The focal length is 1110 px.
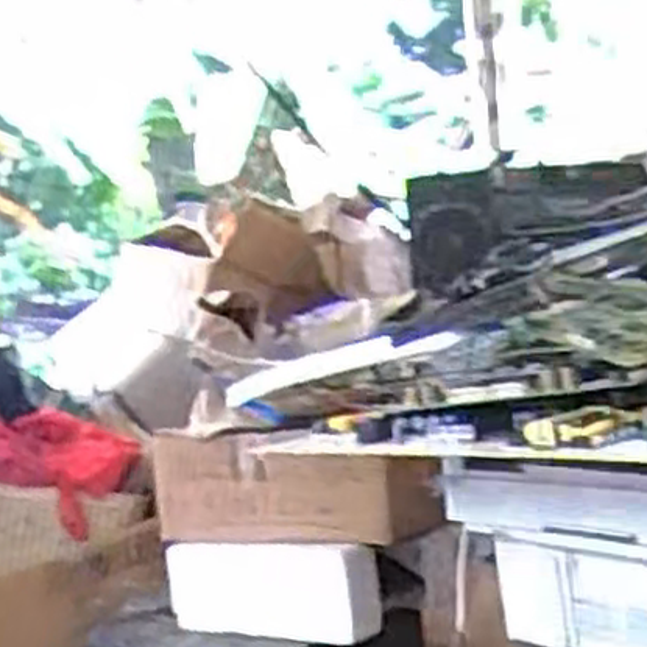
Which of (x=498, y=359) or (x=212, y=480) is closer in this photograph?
(x=498, y=359)

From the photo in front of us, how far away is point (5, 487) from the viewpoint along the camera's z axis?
4.502 feet

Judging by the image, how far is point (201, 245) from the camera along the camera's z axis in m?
2.034

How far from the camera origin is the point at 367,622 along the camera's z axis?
114.4 cm

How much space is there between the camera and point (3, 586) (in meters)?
1.344

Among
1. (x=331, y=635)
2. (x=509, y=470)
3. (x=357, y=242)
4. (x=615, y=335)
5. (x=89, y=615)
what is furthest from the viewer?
(x=357, y=242)

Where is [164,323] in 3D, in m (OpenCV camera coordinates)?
(-0.293, 0.000, 2.034)

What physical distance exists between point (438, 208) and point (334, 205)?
0.226m

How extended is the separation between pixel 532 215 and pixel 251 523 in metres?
0.626

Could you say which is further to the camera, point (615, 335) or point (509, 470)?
point (509, 470)

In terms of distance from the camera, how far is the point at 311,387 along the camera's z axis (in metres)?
1.014

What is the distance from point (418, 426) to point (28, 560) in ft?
2.415

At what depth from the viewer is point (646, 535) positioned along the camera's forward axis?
721 mm

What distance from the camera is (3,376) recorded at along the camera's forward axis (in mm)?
1506

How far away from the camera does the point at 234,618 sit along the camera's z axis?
3.982 feet

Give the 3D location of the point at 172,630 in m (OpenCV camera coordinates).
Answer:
(-0.174, 0.353, 1.261)

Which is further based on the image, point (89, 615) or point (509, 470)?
point (89, 615)

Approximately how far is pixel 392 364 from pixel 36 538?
627 mm

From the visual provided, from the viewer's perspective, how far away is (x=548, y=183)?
5.177ft

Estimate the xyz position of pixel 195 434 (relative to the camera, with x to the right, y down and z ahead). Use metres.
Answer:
(-0.148, 0.128, 1.273)

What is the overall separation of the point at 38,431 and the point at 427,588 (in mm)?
541

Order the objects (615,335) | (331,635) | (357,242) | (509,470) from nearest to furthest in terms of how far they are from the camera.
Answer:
(615,335) → (509,470) → (331,635) → (357,242)

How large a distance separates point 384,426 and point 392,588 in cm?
51.1
